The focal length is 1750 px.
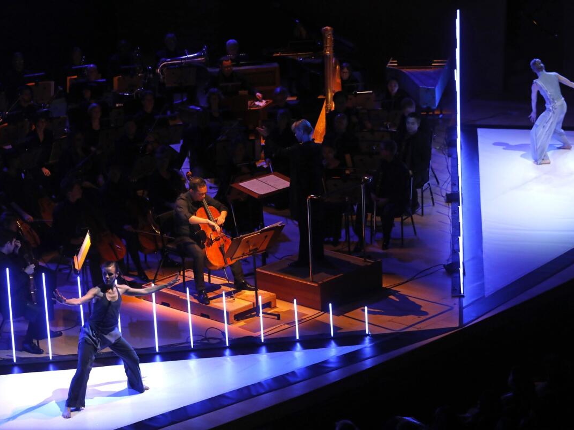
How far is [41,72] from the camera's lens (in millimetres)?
25347

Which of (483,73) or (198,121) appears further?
(483,73)

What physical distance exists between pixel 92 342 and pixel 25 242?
7.86 ft

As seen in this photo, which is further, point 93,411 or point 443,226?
point 443,226

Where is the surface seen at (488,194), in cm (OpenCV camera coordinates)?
(230, -23, 2000)

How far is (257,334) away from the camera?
14.1 metres

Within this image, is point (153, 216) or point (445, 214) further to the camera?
point (445, 214)

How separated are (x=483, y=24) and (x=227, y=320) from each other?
56.5 ft

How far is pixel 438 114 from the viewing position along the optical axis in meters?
24.1

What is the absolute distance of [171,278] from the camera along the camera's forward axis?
16131mm

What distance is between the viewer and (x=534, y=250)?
16.6 m

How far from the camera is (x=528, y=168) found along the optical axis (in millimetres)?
21782

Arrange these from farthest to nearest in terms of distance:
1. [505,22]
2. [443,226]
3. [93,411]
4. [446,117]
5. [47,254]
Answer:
[505,22] > [446,117] > [443,226] > [47,254] > [93,411]

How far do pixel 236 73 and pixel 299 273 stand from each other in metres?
7.25

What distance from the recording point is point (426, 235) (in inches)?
713

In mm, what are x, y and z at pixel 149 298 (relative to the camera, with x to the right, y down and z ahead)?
(-1234, 748, 15733)

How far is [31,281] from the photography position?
13.7 meters

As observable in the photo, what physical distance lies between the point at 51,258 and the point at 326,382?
4.40 metres

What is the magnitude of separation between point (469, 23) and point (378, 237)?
1357 cm

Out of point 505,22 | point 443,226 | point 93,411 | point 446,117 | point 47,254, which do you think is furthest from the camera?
point 505,22

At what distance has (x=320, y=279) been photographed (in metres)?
15.0

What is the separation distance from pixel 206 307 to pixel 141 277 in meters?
1.43

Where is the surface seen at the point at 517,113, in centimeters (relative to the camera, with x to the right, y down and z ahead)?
(370, -164, 2804)
